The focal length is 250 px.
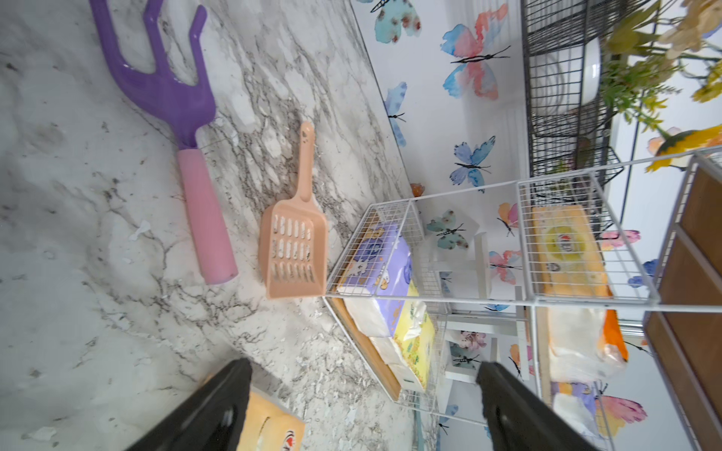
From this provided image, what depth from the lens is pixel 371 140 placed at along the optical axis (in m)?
0.49

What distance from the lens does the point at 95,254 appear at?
0.524ft

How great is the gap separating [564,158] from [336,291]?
503 mm

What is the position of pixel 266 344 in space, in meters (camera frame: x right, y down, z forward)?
(-0.100, 0.110, 0.260)

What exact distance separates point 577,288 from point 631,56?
36.5 centimetres

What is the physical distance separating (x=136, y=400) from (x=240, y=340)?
0.08 m

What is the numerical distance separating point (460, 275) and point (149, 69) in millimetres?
866

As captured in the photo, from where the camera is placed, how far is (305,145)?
299 millimetres

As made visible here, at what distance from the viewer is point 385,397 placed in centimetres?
45.7

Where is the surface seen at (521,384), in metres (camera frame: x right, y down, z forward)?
(0.047, 0.044, 0.076)

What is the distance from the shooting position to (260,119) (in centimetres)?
27.2

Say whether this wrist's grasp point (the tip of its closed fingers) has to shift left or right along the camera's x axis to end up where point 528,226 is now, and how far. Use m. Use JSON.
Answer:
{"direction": "right", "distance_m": 0.187}

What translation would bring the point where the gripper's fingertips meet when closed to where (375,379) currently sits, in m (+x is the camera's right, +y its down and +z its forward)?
(0.019, 0.189, 0.338)

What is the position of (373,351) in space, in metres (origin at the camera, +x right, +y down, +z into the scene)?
(0.016, 0.186, 0.415)

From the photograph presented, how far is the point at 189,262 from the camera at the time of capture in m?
0.20

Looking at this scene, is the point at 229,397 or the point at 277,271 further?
the point at 277,271

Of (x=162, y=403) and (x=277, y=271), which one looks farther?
(x=277, y=271)

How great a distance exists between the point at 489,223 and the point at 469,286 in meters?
0.26

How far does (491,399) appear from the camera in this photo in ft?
0.28

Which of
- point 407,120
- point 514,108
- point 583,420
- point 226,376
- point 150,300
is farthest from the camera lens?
point 407,120

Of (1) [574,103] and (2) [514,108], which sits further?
(2) [514,108]

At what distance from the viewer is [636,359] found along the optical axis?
2.295 feet

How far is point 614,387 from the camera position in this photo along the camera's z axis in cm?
67.9

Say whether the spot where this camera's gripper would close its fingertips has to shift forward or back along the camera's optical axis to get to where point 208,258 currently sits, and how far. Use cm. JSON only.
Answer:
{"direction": "forward", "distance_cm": 10.6}

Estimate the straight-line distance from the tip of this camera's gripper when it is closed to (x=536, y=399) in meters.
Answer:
0.05

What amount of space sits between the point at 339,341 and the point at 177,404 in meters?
0.20

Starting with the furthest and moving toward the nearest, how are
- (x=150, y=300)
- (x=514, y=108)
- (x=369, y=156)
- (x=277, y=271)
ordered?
(x=514, y=108) > (x=369, y=156) > (x=277, y=271) > (x=150, y=300)
